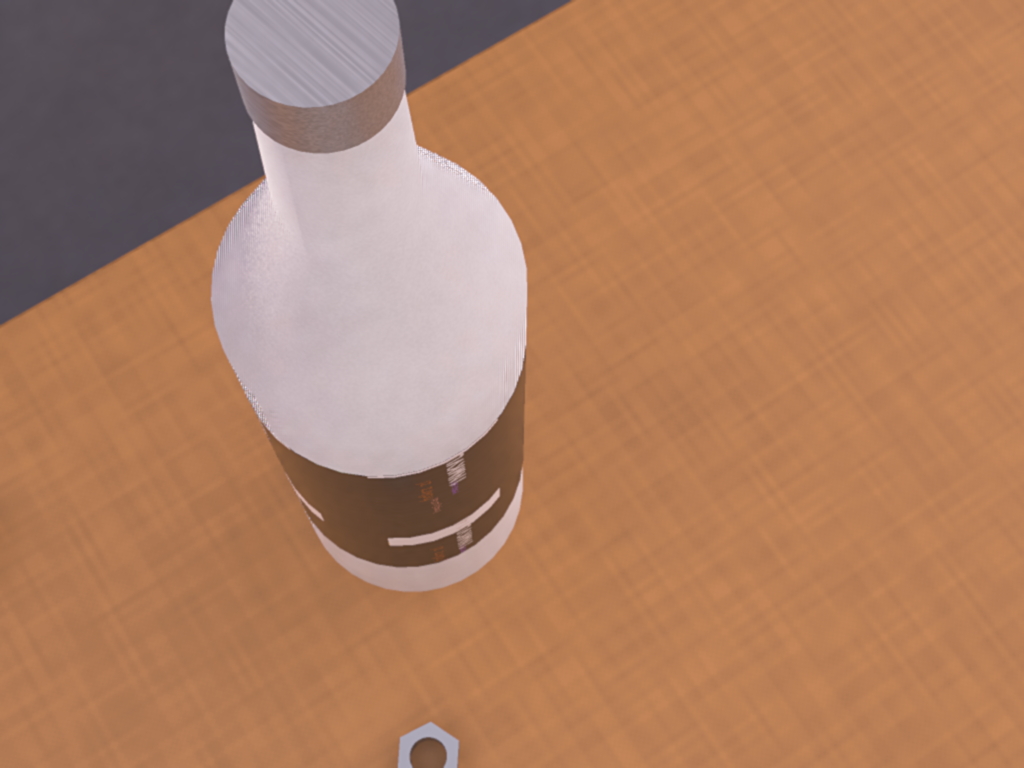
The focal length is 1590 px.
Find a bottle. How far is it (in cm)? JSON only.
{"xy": [371, 302], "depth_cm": 33.7}
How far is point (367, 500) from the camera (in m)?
0.428
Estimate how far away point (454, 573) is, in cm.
53.2
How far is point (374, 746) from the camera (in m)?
0.529
